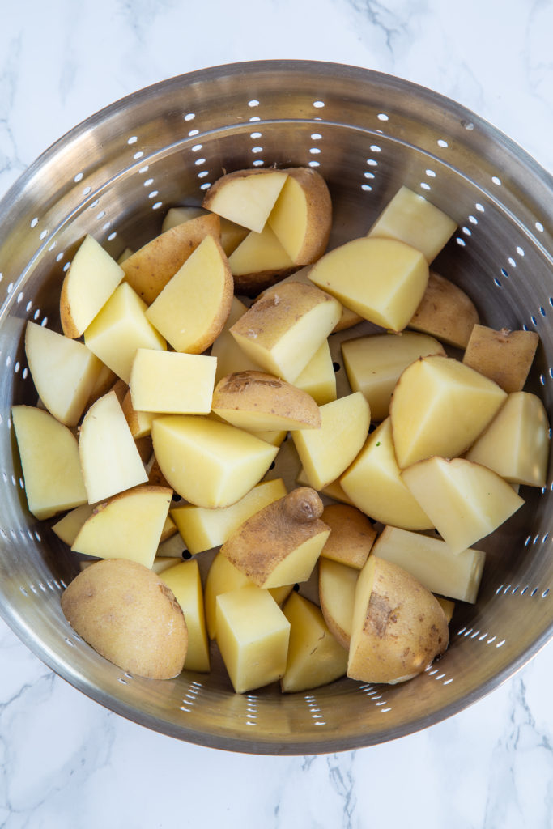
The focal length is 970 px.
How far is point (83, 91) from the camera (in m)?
0.55
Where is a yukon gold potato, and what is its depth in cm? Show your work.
Pixel: (393, 625)
Endpoints: (390, 562), (393, 683)
Span in pixels = √((393 − 390)² + (683 − 562)²) = 121 px
Actual span ≈ 5.8 cm
Distance from the camera = focal length × actual span ÷ span in pixels = 970 × 5.8 ÷ 121 = 46.5 cm
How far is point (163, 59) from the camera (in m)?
0.56
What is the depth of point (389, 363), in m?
0.52
